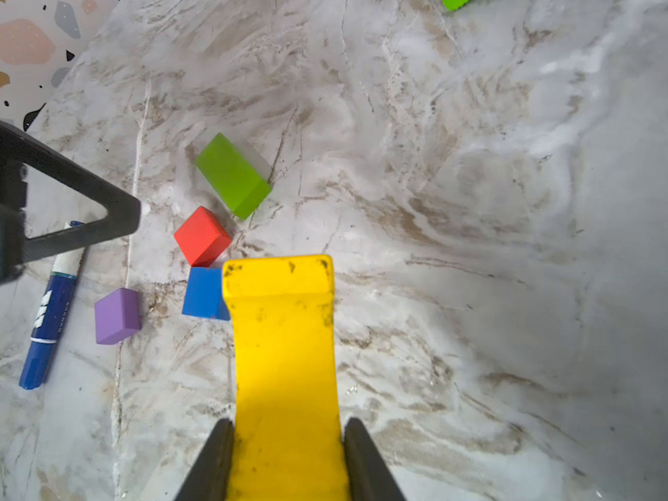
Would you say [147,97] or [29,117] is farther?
[29,117]

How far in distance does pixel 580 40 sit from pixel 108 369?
0.354 m

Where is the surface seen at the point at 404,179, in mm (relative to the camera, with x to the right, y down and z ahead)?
(40, -39, 209)

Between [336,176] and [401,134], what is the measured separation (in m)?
0.046

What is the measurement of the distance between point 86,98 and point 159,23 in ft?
0.371

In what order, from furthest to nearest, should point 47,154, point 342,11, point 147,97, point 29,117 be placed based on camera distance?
point 29,117 > point 147,97 > point 342,11 > point 47,154

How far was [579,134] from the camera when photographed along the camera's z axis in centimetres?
18.8

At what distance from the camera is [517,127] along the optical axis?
0.648 feet

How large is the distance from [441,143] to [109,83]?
34.9 cm

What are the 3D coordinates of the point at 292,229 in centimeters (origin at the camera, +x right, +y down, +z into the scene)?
(-2.8, -1.3, 22.4)

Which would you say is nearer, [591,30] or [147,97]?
[591,30]

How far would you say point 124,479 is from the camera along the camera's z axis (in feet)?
0.702

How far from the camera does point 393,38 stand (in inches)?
9.36

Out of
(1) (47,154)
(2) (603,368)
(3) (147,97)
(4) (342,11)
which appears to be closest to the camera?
(1) (47,154)

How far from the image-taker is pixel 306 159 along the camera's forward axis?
9.23 inches

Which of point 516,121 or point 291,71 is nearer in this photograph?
point 516,121

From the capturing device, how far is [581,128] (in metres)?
0.188

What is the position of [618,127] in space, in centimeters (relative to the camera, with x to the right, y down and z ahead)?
(13.4, -5.5, 18.3)

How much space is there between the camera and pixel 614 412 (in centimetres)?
15.7

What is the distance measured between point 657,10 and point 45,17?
0.580 meters

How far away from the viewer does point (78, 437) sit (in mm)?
234

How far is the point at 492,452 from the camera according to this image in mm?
164

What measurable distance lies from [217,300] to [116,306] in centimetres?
8.9
